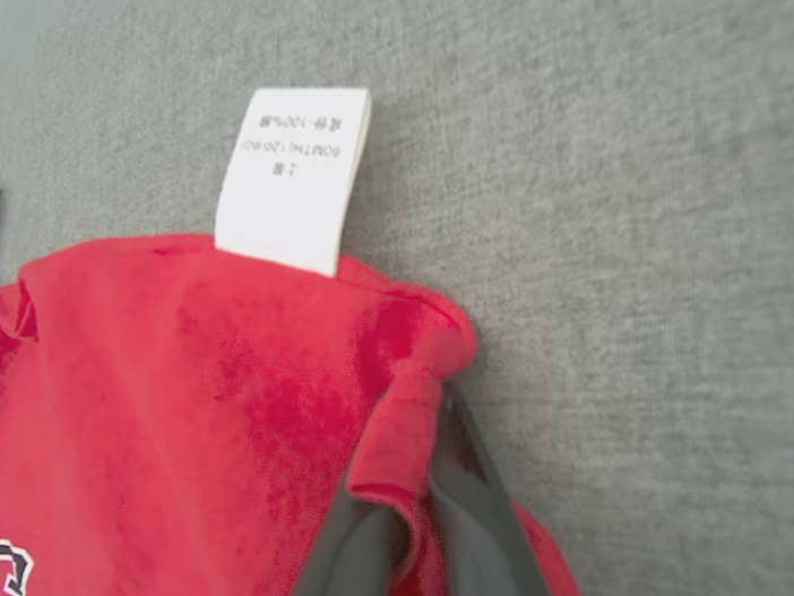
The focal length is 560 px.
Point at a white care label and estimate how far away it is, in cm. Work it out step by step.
Location: (304, 124)
Endpoints: (272, 261), (309, 88)
Size in pixels = sqrt((309 - 272)^2 + (261 - 88)^2) = 177 px
True size ≈ 3.3 cm
Distance = focal length * true size / size in pixels = 560 * 3.3 / 177 = 10.4 cm
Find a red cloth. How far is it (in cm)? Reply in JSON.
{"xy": [123, 445], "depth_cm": 14.4}
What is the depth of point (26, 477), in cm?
19.0
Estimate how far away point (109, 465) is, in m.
0.15
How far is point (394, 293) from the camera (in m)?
0.10
